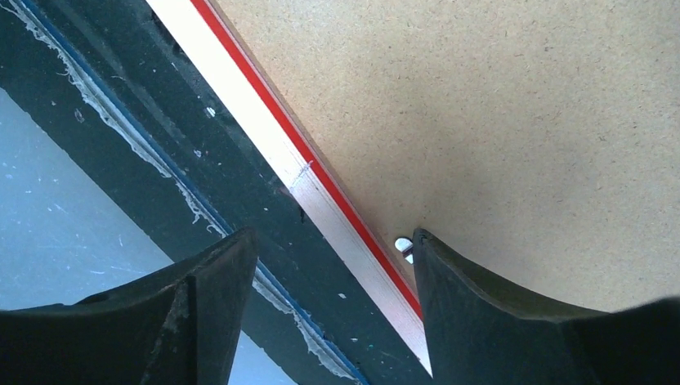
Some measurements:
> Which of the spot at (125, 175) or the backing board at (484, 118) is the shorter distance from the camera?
backing board at (484, 118)
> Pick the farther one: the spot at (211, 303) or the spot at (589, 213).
spot at (589, 213)
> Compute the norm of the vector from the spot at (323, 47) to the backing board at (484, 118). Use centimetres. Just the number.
6.1
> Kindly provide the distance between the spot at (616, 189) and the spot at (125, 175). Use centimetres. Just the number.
22.7
